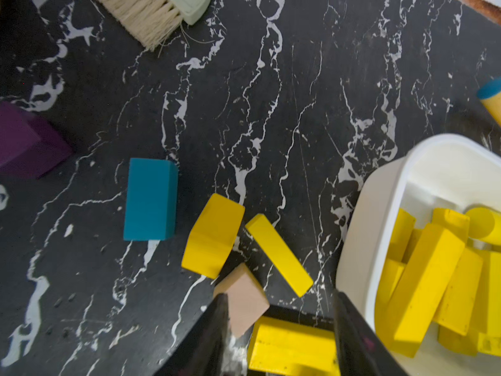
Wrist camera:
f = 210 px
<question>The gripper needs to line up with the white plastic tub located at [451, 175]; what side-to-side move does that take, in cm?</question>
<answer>14.4 cm to the right</answer>
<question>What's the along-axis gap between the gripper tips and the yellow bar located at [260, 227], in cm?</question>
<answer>About 5.8 cm</answer>
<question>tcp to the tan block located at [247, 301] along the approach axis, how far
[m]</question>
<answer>About 0.031 m</answer>
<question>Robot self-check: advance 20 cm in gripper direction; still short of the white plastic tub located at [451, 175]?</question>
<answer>No</answer>
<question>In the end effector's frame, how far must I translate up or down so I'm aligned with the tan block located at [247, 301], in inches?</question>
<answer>1.6 in down</answer>
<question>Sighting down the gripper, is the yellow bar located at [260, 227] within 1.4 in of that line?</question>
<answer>Yes</answer>
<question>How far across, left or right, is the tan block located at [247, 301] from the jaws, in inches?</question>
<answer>0.9 in to the left</answer>
